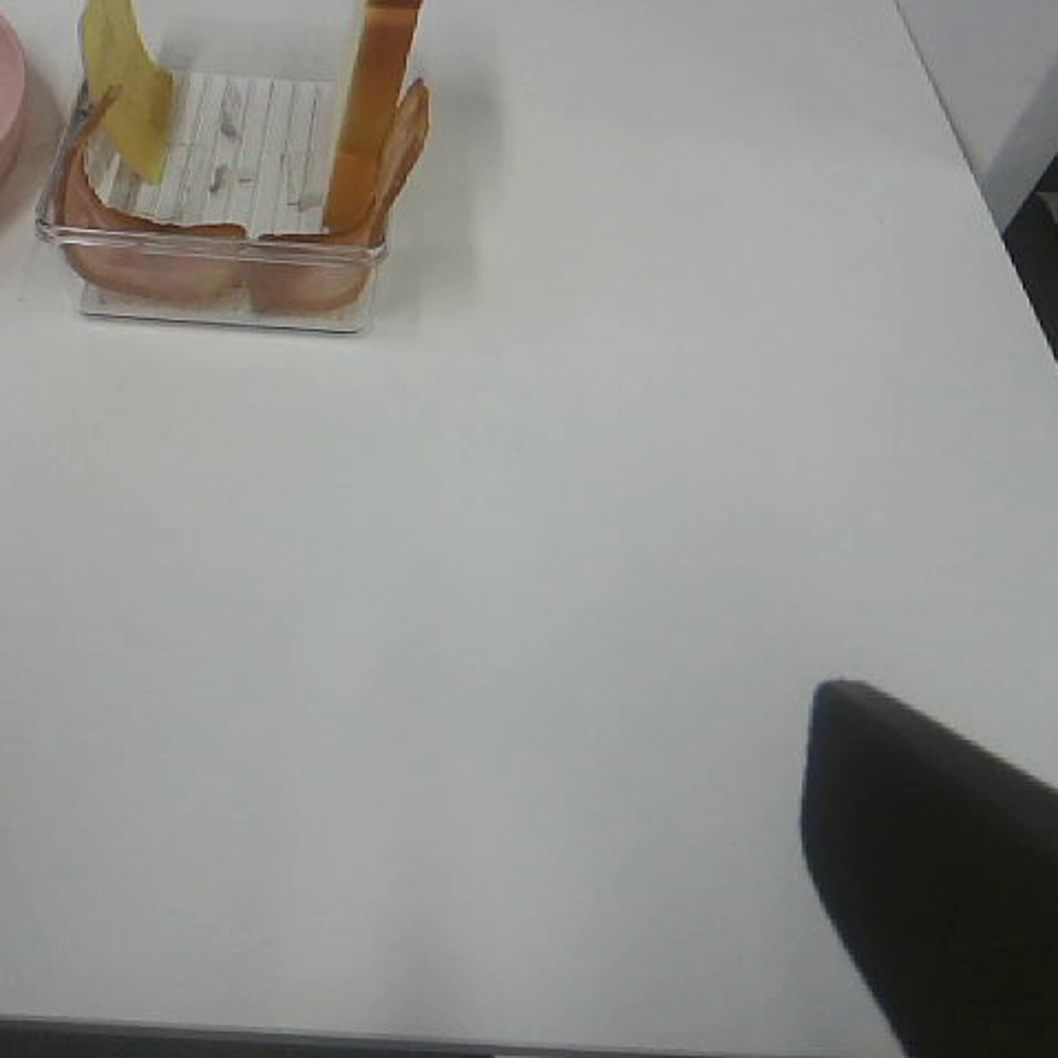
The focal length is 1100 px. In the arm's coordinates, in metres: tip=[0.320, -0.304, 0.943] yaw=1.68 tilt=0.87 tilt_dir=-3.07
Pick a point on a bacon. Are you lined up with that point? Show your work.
Bacon: at (206, 250)
Where the gripper would land, going straight down: (313, 974)
Gap right in the image: about -0.045 m
Gap up in the image: about 0.252 m
Image right, in the arm's axes = (cos(yaw), sin(yaw)) = (cos(1.68), sin(1.68)) = (-0.109, 0.994)
Image up, in the arm's axes = (-sin(yaw), cos(yaw)) = (-0.994, -0.109)
Move = gap right * image right + gap up * image up = -0.045 * (-0.109, 0.994) + 0.252 * (-0.994, -0.109) = (-0.246, -0.072) m
Target = tip + move = (0.320, -0.304) + (-0.246, -0.072) = (0.074, -0.376) m
Length of the move = sqrt((-0.246)^2 + (-0.072)^2) = 0.256 m
Lined up (within 0.02 m)? 0.256 >= 0.02, so no
